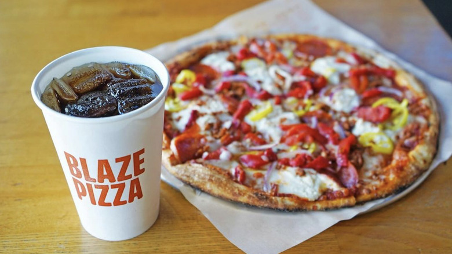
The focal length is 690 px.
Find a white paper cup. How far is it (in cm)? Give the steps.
Location: (109, 151)
Edge pixels: (92, 48), (123, 239)
Size in the image = sqrt((123 - 92)^2 + (239 - 48)^2) = 193 px
Real size ≈ 13.5 cm
Distance = focal length * real size / size in the image = 690 * 13.5 / 193 = 48.3 cm
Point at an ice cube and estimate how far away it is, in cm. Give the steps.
Location: (93, 105)
Edge pixels: (64, 109), (117, 102)
Size in the image = sqrt((117 - 64)^2 + (109 - 102)^2) = 53 px
Real size ≈ 3.6 cm
Distance = focal length * real size / size in the image = 690 * 3.6 / 53 = 46.9 cm
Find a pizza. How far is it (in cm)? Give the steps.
Location: (296, 122)
Edge pixels: (164, 113), (436, 131)
Size in the image = sqrt((436 - 164)^2 + (131 - 113)^2) = 273 px
Real size ≈ 25.2 cm
Distance = focal length * real size / size in the image = 690 * 25.2 / 273 = 63.7 cm
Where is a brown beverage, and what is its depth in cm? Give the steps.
Location: (102, 89)
Edge pixels: (40, 97), (161, 83)
Size in the image = sqrt((161 - 40)^2 + (97 - 83)^2) = 122 px
Real size ≈ 8.3 cm
Distance = focal length * real size / size in the image = 690 * 8.3 / 122 = 46.9 cm
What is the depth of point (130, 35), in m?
0.805
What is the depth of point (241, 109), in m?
0.650
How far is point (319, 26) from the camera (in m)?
0.821
